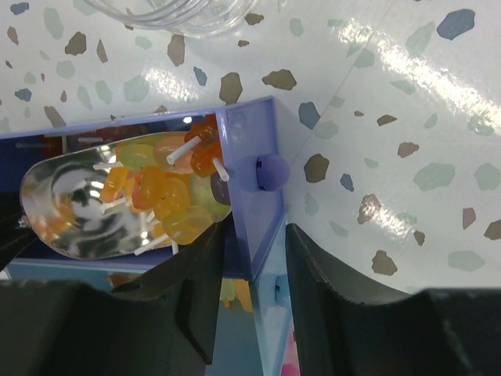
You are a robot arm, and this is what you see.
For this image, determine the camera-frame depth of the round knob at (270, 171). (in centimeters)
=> The depth is 14.8 centimeters.
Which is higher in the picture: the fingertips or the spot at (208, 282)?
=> In the picture, the fingertips appear higher than the spot at (208, 282).
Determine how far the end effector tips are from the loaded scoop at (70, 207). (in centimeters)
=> 10.1 centimeters from the fingertips.
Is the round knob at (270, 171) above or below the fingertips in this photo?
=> In the photo, the round knob at (270, 171) is above the fingertips.
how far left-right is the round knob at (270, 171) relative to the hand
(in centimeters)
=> 0.8 centimeters right to line up with the round knob at (270, 171).
